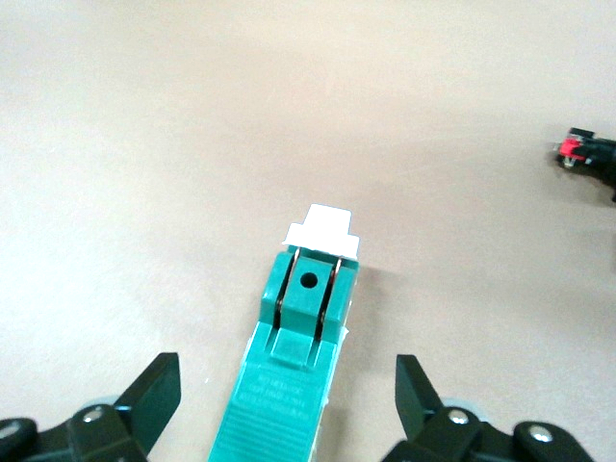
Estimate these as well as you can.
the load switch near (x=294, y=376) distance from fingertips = 0.02 metres
